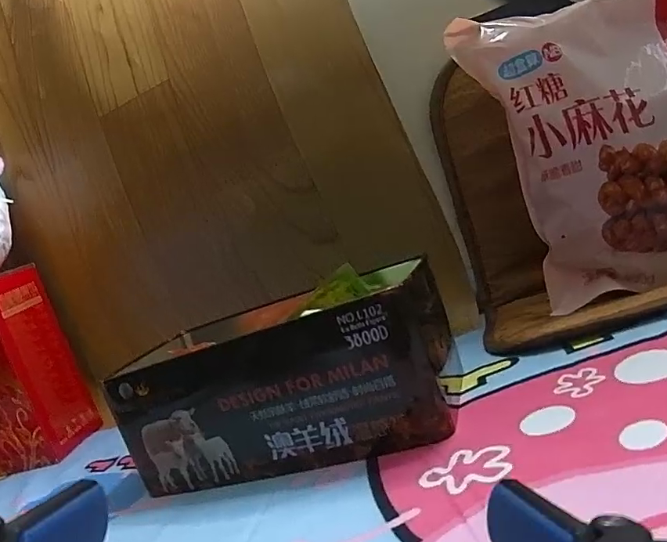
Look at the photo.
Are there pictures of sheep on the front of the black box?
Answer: Yes, there are.
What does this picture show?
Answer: A robot's-eye view of a colorful patterned mat holding an open black box, a red box and a pink snack bag, with wood-look panels behind them.
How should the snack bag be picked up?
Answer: Grip it gently by its edge so the snacks inside don't get crushed.
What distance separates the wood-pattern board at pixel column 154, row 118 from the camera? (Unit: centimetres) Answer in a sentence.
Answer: From where the picture was taken, the wood-pattern board at pixel column 154, row 118 is about 51 centimeters away.
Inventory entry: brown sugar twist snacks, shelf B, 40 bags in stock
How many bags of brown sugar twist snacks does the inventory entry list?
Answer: The entry lists 40 bags in stock.
